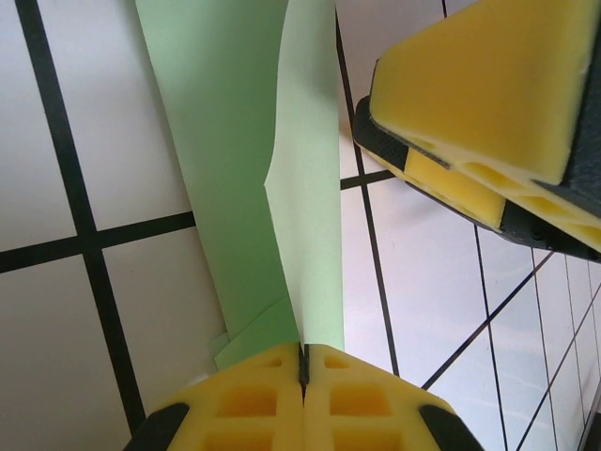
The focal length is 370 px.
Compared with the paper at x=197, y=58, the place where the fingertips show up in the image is lower.
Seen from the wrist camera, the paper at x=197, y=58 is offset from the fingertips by 26 mm left.
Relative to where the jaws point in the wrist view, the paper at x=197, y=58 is 69 mm up.
